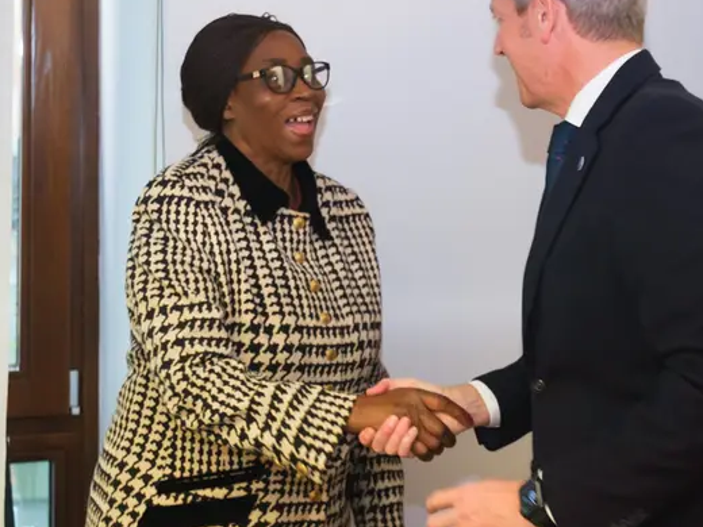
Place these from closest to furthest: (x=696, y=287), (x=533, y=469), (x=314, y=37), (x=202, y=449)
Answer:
1. (x=696, y=287)
2. (x=533, y=469)
3. (x=202, y=449)
4. (x=314, y=37)

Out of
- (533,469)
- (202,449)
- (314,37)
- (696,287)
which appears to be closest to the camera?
(696,287)

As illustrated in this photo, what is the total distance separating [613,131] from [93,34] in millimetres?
1411

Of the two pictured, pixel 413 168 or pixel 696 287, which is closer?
pixel 696 287

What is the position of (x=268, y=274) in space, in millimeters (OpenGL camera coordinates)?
(-136, -19, -1659)

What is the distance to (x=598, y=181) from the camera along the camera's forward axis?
4.08 feet

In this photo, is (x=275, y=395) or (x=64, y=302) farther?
(x=64, y=302)

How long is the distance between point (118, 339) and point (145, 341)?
0.70 m

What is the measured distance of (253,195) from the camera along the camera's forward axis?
170cm

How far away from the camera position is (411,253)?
2.30 m

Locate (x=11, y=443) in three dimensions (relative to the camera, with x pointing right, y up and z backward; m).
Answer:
(-0.74, -0.39, -2.24)

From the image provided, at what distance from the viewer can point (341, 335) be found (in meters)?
1.72

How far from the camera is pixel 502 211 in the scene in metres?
2.36

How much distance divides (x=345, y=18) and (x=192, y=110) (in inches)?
22.2

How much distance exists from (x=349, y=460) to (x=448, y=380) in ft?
1.72

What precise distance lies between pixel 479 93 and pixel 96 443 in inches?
46.6

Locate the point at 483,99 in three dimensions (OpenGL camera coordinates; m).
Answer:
(0.31, 0.39, -2.34)

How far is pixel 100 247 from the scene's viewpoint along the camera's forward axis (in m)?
2.32

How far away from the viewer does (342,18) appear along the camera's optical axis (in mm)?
2237

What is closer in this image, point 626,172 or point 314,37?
point 626,172

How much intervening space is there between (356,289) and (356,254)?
8cm

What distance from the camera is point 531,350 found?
4.39 ft

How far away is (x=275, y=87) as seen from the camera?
5.78ft
